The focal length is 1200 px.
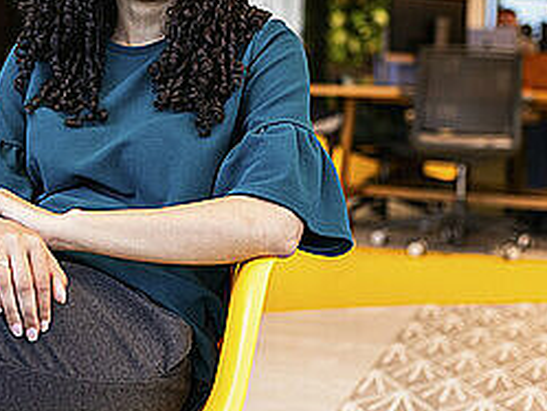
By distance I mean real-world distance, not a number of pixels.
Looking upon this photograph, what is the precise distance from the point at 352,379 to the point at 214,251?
7.05ft

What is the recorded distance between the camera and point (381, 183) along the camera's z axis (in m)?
7.35

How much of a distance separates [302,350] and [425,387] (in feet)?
1.68

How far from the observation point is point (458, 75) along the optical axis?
6073mm

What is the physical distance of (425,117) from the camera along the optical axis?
613cm

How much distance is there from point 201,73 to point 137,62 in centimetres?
12

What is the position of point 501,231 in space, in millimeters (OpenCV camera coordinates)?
(1195, 135, 6436)

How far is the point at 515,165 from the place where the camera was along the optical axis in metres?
7.34

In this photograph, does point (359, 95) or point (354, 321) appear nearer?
point (354, 321)

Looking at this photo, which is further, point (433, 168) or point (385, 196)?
point (433, 168)

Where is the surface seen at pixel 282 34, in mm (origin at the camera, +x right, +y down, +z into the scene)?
(12, -234, 1630)

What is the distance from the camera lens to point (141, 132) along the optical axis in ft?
5.05

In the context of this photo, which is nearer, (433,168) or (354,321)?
(354,321)

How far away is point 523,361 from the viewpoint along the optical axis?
384 cm

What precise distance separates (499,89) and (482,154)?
0.35m

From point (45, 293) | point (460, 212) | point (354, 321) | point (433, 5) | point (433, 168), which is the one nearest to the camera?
point (45, 293)

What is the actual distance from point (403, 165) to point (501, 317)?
3040 millimetres

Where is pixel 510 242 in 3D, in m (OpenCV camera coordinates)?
(1.13, 0.18, 5.88)

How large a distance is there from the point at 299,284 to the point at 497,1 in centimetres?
737

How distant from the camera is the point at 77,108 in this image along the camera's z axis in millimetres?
1579

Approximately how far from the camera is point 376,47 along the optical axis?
46.0 feet

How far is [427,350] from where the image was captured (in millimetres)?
3904

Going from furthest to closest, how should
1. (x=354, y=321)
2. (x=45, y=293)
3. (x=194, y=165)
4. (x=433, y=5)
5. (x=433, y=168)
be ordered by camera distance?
(x=433, y=168) → (x=433, y=5) → (x=354, y=321) → (x=194, y=165) → (x=45, y=293)
